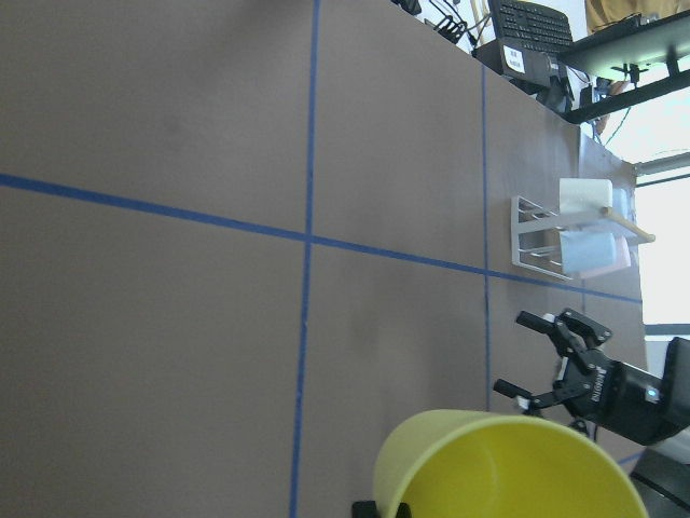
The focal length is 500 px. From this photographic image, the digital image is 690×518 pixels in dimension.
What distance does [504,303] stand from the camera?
899mm

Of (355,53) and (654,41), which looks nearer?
(355,53)

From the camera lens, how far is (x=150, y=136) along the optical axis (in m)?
0.489

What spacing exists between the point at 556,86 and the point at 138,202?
3.875ft

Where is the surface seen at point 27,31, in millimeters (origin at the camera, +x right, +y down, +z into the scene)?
(-271, -196, 425)

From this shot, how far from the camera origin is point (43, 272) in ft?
1.355

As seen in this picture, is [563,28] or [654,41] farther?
[563,28]

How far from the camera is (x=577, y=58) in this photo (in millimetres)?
1129

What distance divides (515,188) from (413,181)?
12.34 inches

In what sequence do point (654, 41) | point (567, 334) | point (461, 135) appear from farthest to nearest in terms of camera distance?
1. point (654, 41)
2. point (461, 135)
3. point (567, 334)

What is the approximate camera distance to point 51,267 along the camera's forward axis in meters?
0.417

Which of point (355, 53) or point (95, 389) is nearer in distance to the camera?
point (95, 389)

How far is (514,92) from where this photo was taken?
1.014 metres

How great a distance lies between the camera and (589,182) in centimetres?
87.7

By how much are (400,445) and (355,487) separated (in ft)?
1.452

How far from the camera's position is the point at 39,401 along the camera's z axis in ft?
1.314

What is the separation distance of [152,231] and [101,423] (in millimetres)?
177

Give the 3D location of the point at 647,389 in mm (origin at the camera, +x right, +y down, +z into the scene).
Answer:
(322, 135, 533)

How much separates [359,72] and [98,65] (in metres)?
0.357

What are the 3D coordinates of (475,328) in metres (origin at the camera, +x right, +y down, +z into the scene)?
(0.216, 0.110, 0.830)

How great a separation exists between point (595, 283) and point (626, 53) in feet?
1.722

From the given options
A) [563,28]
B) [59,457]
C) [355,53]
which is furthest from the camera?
[563,28]

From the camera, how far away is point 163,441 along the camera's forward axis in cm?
46.4
